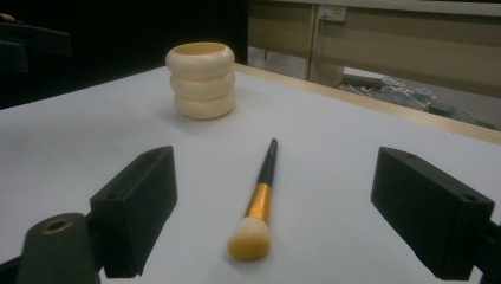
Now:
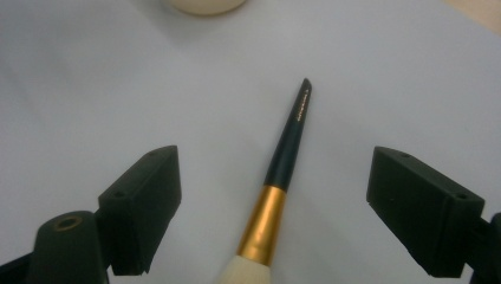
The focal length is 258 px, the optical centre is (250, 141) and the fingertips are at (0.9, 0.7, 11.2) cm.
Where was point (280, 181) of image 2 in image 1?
[268, 182]
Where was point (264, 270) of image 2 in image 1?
[263, 225]
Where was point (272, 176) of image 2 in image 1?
[262, 178]
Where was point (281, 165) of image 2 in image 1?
[267, 173]
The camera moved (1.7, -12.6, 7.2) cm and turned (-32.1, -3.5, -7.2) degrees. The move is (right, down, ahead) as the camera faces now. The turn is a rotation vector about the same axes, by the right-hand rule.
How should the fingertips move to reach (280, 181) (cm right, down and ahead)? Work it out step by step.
In image 1: (268, 182)
Lens distortion: small
With the camera's turn undone = (268, 182) rotated by (32.1, 3.5, 7.2) degrees = (290, 35)
Parallax in y = 35 − 181 = -146 px
Pixels from centre = 35 − 141 = -106 px
Depth = (focal length × move down − pixels from centre × move ahead) / parallax = (258 × (-12.6) − (-106) × 7.2) / (-146) = (-3250.8 − (-763.2)) / (-146) = -2487.6 / (-146) = 17.0 cm
Right of the camera = (x − centre x) × depth / focal length = (280 − 250) × 17.0 / 258 = 2.0 cm
Down from the camera = (y − centre y) × depth / focal length = (181 − 141) × 17.0 / 258 = 2.6 cm
Offset = (right, down, depth) − fingertips = (2.0, 2.6, 17.0) − (0.9, 0.7, 11.2) = (1.1, 1.9, 5.8) cm
Between the fingers? no
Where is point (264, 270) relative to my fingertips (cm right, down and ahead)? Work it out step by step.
In image 1: (263, 225)
Lens distortion: small
With the camera's turn undone = (263, 225) rotated by (32.1, 3.5, 7.2) degrees = (278, 79)
Parallax in y = 79 − 270 = -191 px
Pixels from centre = 79 − 141 = -62 px
Depth = (focal length × move down − pixels from centre × move ahead) / parallax = (258 × (-12.6) − (-62) × 7.2) / (-191) = (-3250.8 − (-446.4)) / (-191) = -2804.4 / (-191) = 14.7 cm
Right of the camera = (x − centre x) × depth / focal length = (264 − 250) × 14.7 / 258 = 0.8 cm
Down from the camera = (y − centre y) × depth / focal length = (270 − 141) × 14.7 / 258 = 7.3 cm
Offset = (right, down, depth) − fingertips = (0.8, 7.3, 14.7) − (0.9, 0.7, 11.2) = (-0.1, 6.6, 3.5) cm
Between the fingers? no
